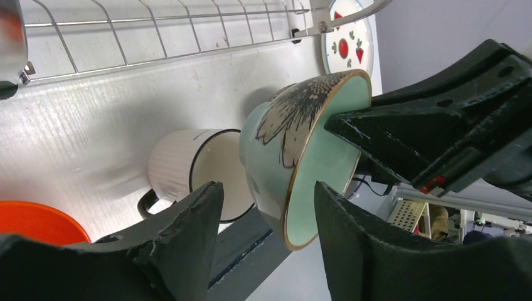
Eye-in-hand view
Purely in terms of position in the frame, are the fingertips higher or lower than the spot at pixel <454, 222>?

higher

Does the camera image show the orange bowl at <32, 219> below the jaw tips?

yes

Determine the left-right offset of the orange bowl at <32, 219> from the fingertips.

left: 168 mm

